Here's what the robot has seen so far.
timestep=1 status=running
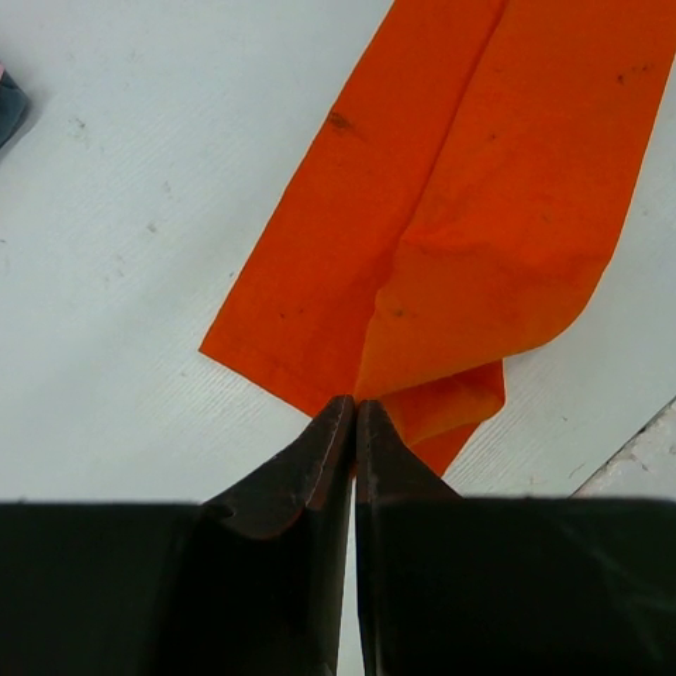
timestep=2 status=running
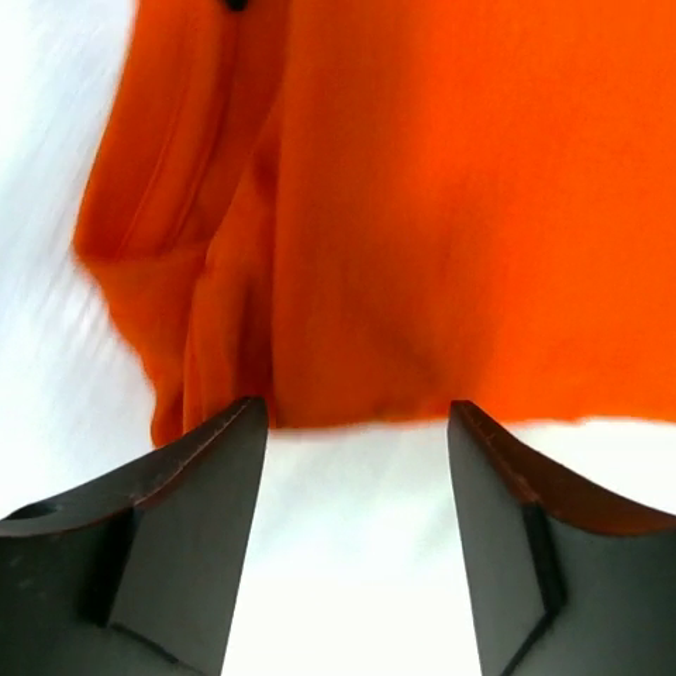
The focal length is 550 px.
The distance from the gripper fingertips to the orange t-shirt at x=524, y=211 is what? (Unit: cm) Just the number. 7.0
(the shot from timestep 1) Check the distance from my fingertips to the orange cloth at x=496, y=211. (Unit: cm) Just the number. 25.4
